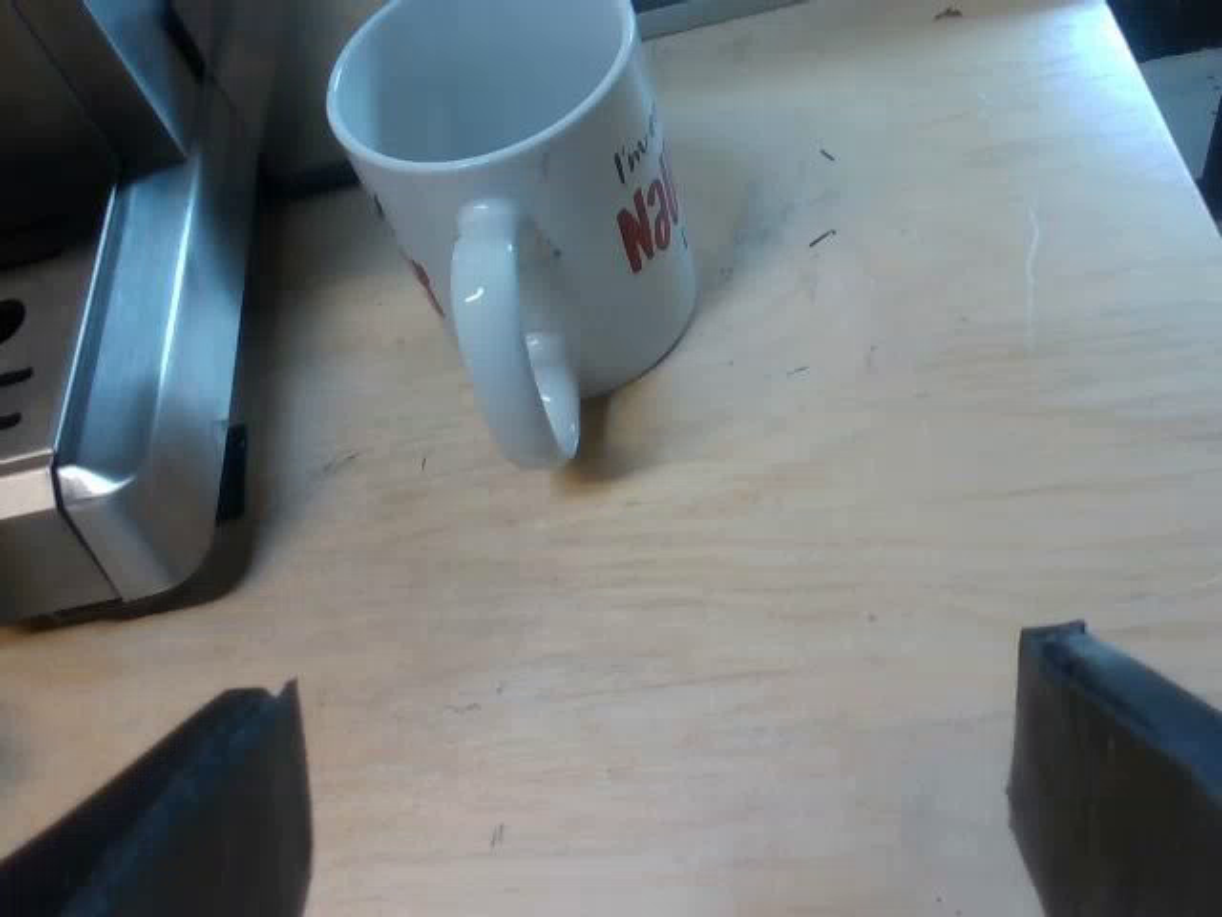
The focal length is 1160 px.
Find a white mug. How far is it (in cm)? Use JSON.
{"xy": [526, 191], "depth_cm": 28.2}
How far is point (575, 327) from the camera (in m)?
0.32
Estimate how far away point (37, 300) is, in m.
0.34
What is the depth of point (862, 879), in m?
0.26
